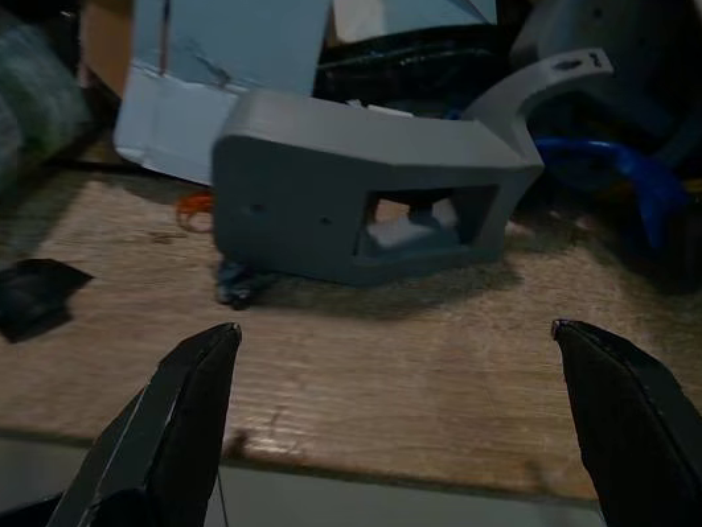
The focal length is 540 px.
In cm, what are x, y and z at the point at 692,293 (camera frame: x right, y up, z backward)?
(12.2, -1.1, -19.1)

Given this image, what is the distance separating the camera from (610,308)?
185mm

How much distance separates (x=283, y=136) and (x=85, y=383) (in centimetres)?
9.0

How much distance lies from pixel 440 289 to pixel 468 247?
18 mm

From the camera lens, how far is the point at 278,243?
0.177 meters

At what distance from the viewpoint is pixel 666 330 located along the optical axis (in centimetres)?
17.9

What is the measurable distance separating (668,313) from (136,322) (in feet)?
0.582

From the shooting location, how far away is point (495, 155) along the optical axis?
174 mm

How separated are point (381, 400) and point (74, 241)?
4.58 inches

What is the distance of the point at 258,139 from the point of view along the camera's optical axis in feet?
0.484

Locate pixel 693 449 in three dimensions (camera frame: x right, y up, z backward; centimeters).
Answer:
(4.5, -2.4, -6.9)

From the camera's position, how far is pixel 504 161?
0.173 m

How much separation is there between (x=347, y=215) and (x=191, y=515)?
0.108 meters

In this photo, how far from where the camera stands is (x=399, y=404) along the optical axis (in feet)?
0.512

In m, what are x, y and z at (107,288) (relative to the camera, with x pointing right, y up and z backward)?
(-0.079, -0.008, -0.174)

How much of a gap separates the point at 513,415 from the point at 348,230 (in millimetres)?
76

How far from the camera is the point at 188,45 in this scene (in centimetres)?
19.8

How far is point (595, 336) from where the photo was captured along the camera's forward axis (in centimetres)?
9.4
